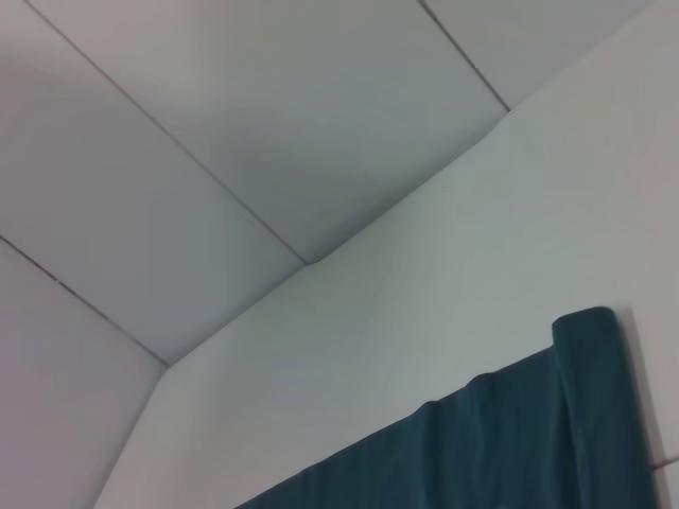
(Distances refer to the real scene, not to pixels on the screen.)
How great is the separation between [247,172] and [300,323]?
0.809 ft

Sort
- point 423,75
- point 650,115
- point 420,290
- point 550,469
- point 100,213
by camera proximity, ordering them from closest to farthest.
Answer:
point 550,469 → point 650,115 → point 420,290 → point 423,75 → point 100,213

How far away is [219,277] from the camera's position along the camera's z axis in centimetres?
109.3

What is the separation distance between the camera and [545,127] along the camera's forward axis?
748 mm

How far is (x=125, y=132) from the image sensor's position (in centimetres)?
96.5

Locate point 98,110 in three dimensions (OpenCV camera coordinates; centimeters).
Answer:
(-36.4, -21.5, 95.3)

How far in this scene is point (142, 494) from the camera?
0.889 m

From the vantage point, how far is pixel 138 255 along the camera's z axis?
1.098 meters

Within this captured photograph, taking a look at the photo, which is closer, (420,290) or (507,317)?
(507,317)

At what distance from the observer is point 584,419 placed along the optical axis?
0.391 meters

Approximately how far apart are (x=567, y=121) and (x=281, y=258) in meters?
0.501

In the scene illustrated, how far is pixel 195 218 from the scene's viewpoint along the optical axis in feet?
3.386

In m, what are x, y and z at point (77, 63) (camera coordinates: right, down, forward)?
(-0.377, -0.274, 0.915)

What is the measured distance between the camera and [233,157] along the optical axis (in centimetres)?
95.5

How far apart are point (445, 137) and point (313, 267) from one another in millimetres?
297

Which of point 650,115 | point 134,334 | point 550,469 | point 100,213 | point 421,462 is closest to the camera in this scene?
point 550,469

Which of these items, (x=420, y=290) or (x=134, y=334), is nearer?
(x=420, y=290)

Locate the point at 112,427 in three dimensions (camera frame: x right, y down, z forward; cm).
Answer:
(-39.7, 29.1, 110.5)

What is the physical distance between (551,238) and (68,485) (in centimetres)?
83.3

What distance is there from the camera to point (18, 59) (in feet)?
3.049

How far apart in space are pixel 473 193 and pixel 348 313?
210 mm

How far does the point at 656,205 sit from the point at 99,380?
954mm

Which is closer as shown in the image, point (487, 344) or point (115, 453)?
point (487, 344)
